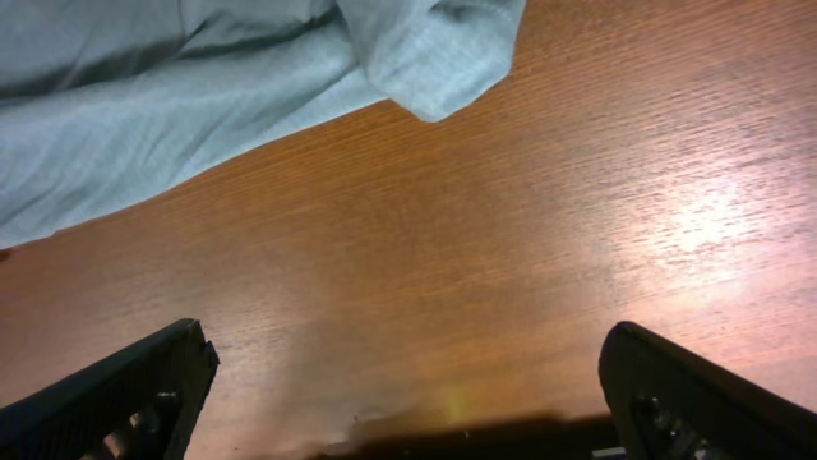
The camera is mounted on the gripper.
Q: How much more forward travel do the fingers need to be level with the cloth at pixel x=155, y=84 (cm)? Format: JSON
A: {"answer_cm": 15.1}
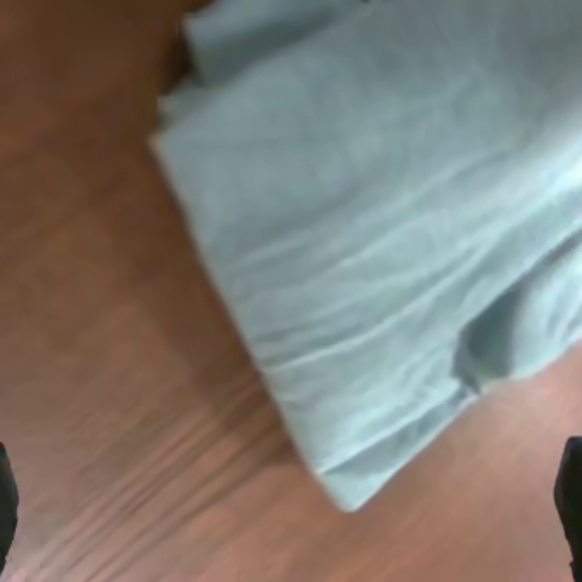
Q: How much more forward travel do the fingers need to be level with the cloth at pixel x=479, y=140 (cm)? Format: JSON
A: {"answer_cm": 7.2}
